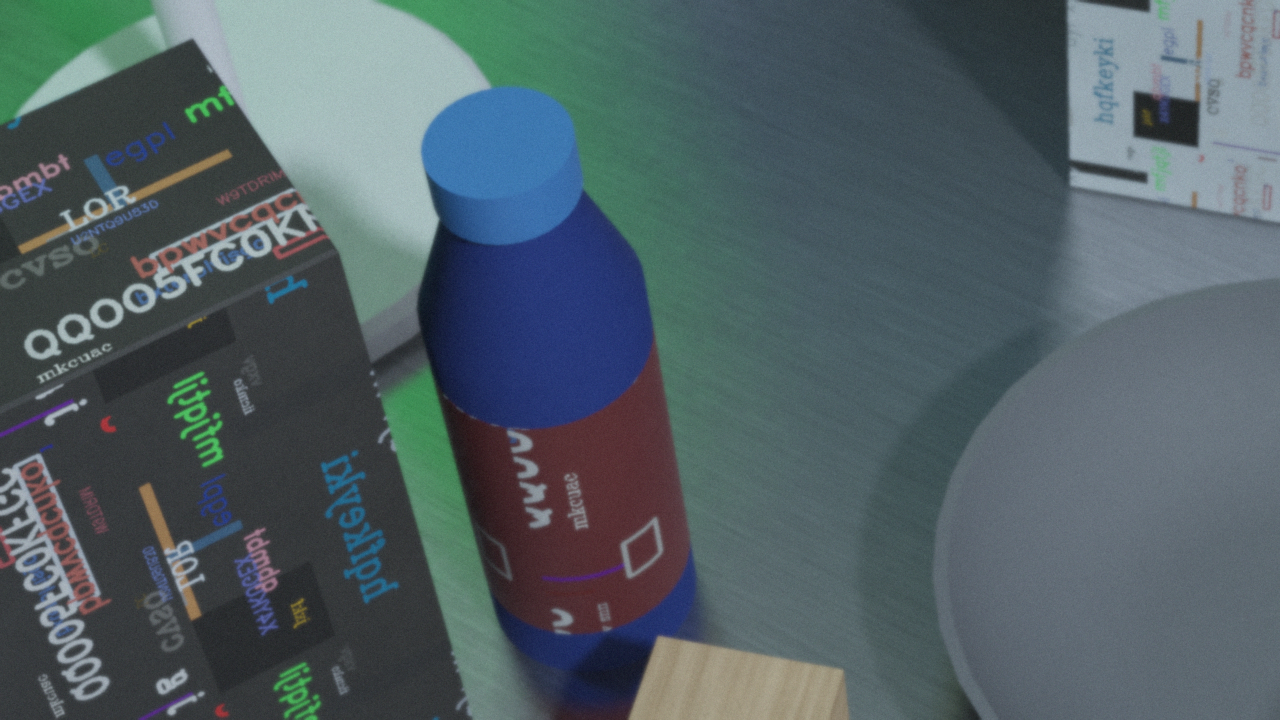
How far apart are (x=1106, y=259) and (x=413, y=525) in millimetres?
218

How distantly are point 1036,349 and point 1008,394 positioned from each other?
0.178 ft

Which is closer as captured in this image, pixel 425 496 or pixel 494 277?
pixel 494 277

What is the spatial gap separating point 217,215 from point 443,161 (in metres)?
0.05

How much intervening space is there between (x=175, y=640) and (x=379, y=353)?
0.17m

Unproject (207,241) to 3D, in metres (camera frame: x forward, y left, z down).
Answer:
(0.554, 0.078, -0.021)

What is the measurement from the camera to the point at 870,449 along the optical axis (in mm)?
719

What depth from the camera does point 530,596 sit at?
2.197ft

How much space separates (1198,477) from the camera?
69.5cm

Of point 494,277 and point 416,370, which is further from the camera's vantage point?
point 416,370

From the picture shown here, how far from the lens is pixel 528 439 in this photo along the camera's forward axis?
62.4 cm

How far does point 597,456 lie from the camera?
0.63 metres

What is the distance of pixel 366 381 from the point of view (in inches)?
22.65

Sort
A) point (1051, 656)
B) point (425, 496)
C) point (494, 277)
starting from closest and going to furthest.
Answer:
point (494, 277) < point (1051, 656) < point (425, 496)

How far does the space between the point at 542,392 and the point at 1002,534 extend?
0.397 feet

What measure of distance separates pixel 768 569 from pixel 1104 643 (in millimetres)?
79

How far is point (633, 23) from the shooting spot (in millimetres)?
822

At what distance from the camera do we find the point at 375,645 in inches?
24.81

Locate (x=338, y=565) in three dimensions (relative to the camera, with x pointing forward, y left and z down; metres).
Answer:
(0.607, 0.060, 0.041)

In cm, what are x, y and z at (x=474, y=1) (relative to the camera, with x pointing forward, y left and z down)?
(83.4, 4.5, -9.8)

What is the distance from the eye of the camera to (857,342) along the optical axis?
2.431 ft

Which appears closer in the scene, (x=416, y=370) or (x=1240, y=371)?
(x=1240, y=371)

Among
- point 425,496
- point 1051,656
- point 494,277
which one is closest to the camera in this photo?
point 494,277
